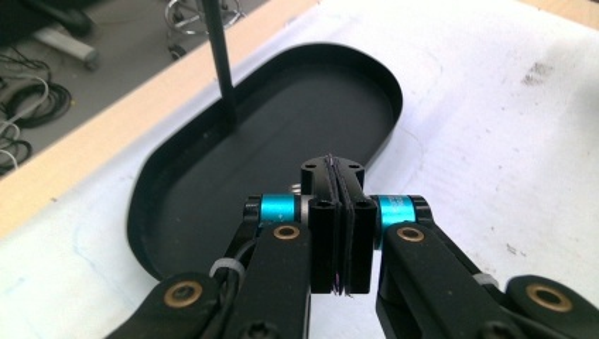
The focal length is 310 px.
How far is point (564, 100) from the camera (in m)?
0.353
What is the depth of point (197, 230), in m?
0.261
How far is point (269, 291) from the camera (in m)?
0.054
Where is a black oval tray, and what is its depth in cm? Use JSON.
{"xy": [318, 99], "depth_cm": 34.3}
